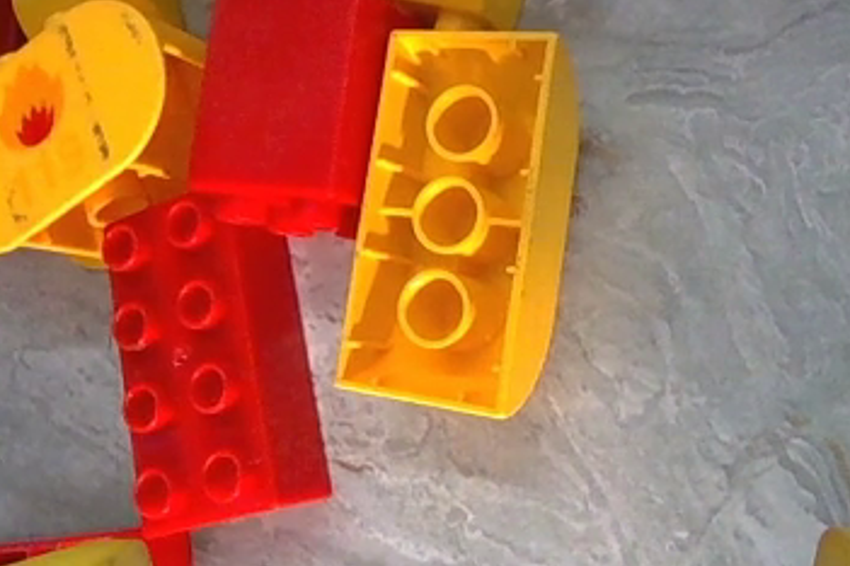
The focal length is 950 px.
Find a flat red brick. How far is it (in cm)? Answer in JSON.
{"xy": [211, 354], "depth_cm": 18.0}
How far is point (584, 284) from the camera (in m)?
0.173
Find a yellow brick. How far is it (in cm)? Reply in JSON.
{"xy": [461, 226], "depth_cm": 16.4}
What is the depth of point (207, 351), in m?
0.180
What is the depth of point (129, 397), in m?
0.181
